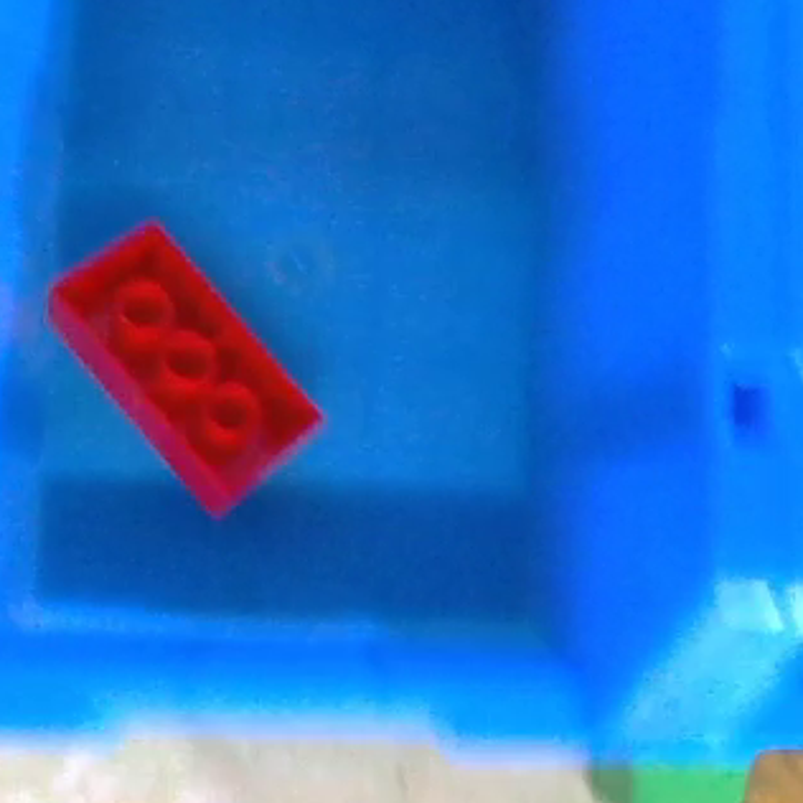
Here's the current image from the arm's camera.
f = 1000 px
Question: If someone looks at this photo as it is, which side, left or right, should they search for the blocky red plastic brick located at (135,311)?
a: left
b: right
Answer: a

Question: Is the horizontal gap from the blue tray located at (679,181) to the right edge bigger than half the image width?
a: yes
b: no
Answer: b

